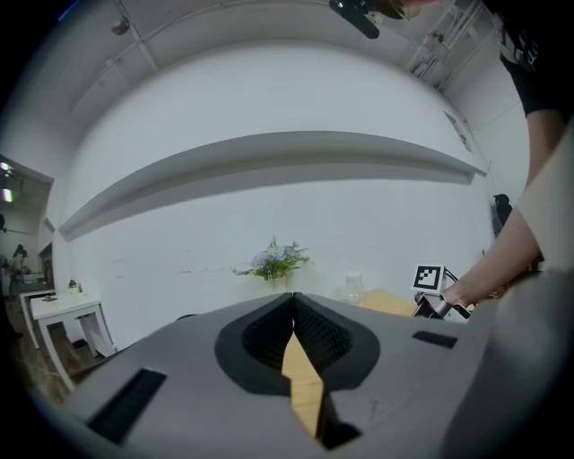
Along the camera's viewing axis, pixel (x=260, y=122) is 467 millimeters out.
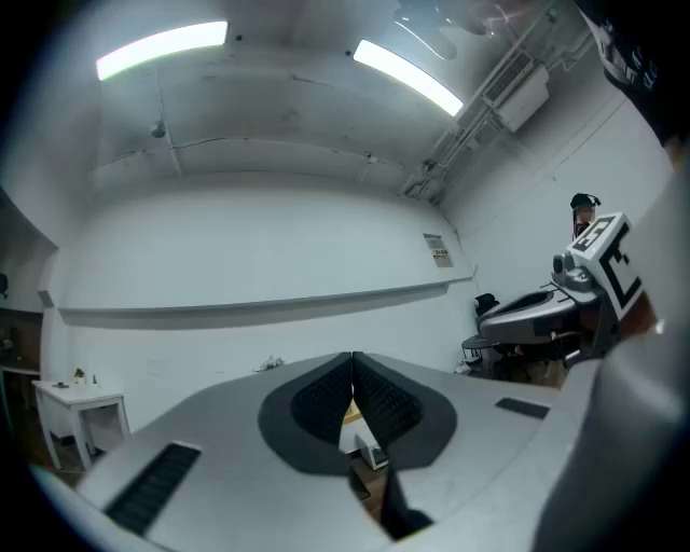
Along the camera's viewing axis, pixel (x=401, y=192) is 2431 millimeters out.
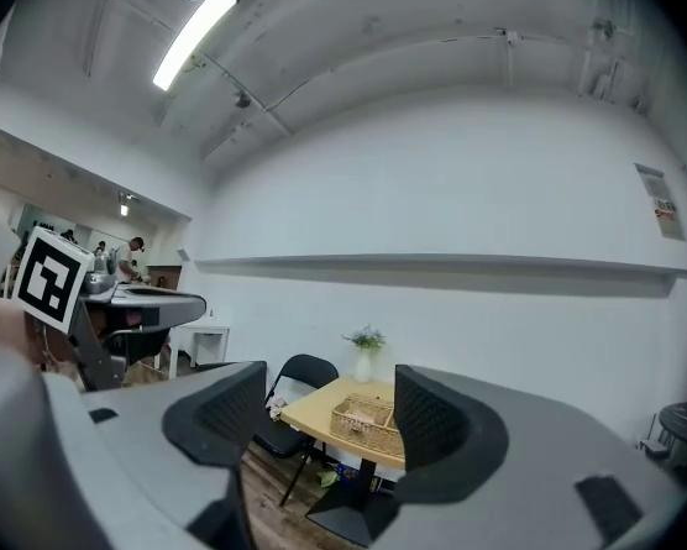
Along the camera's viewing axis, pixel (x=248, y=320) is 1627 millimeters out.
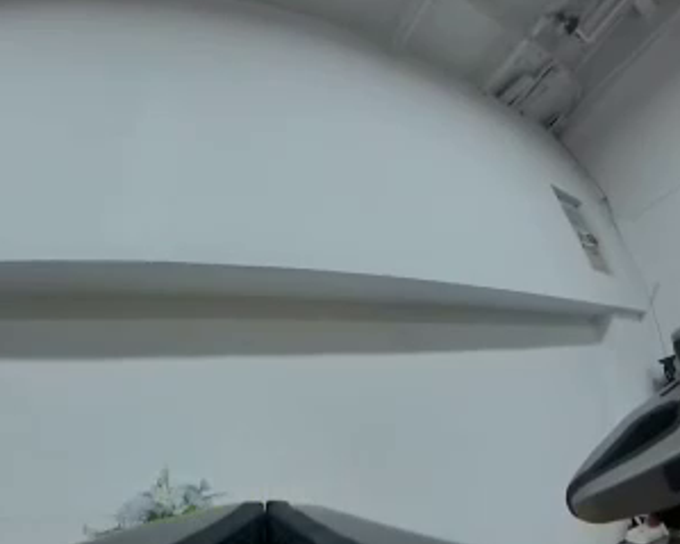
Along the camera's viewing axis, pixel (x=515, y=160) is 1882 millimeters out.
